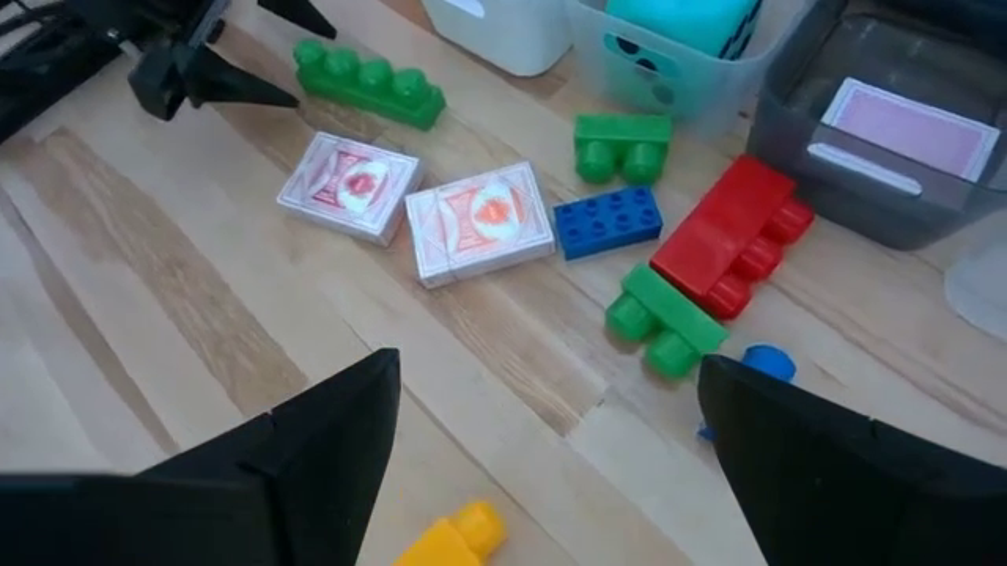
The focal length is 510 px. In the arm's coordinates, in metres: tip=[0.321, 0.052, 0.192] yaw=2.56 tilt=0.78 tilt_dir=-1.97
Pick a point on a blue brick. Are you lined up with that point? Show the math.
Blue brick: at (609, 220)
Where the gripper would land if it went straight down: (584, 456)
Gap right in the image ≈ 0.024 m
Gap up in the image ≈ 0.143 m
Image right, in the arm's axes = (cos(yaw), sin(yaw)) = (cos(2.56), sin(2.56)) = (-0.836, 0.549)
Image up, in the arm's axes = (-sin(yaw), cos(yaw)) = (-0.549, -0.836)
Move = gap right × image right + gap up × image up = 0.024 × (-0.836, 0.549) + 0.143 × (-0.549, -0.836) = (-0.099, -0.106) m
Goal = tip + move = (0.321, 0.052) + (-0.099, -0.106) = (0.222, -0.054) m
Length of the move = √((-0.099)² + (-0.106)²) = 0.145 m
Lined up (within 0.02 m)? 0.145 ≥ 0.02, so no
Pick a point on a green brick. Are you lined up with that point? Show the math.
Green brick: at (394, 93)
Where the gripper would land if it went straight down: (584, 456)
Gap right in the image ≈ -0.129 m
Gap up in the image ≈ 0.263 m
Image right, in the arm's axes = (cos(yaw), sin(yaw)) = (cos(2.56), sin(2.56)) = (-0.836, 0.549)
Image up, in the arm's axes = (-sin(yaw), cos(yaw)) = (-0.549, -0.836)
Move = gap right × image right + gap up × image up = -0.129 × (-0.836, 0.549) + 0.263 × (-0.549, -0.836) = (-0.037, -0.291) m
Goal = tip + move = (0.321, 0.052) + (-0.037, -0.291) = (0.284, -0.239) m
Length of the move = √((-0.037)² + (-0.291)²) = 0.293 m
Lined up (within 0.02 m)? 0.293 ≥ 0.02, so no
